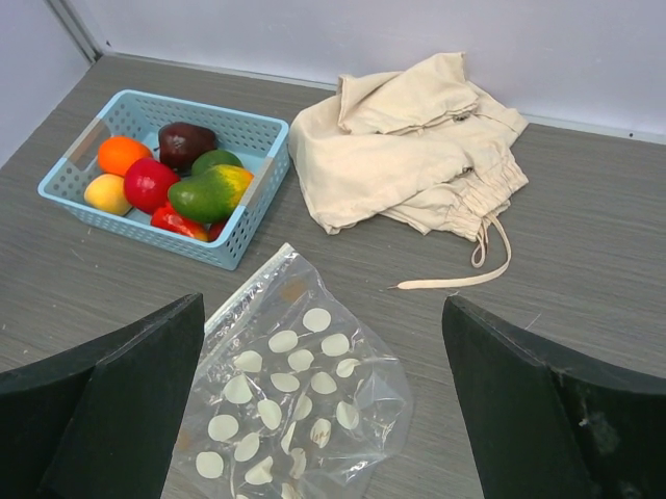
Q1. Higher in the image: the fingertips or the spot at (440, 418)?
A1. The fingertips.

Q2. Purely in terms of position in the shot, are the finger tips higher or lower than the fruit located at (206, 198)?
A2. Lower.

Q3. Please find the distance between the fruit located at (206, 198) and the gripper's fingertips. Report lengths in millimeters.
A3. About 376 millimetres.

